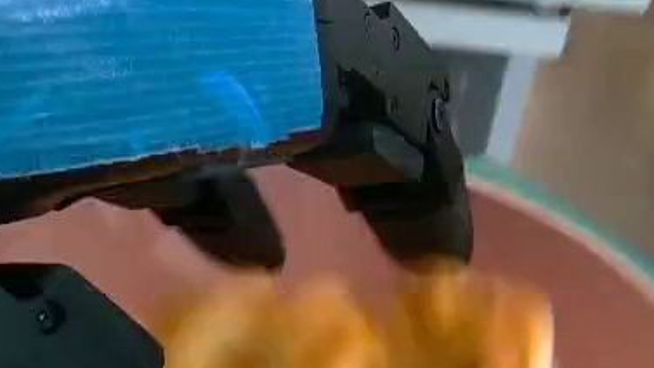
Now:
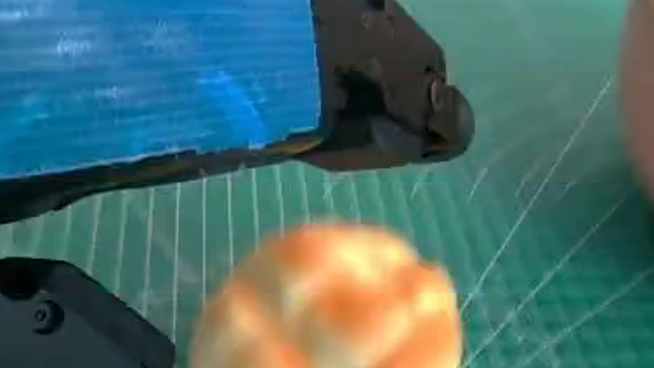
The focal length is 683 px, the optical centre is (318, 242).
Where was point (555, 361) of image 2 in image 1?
out of view
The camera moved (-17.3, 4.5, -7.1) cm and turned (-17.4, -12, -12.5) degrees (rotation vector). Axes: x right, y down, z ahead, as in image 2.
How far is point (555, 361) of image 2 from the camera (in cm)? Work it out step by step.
Same point in image 1: out of view, so can't triangulate
Depth ≈ 22.8 cm
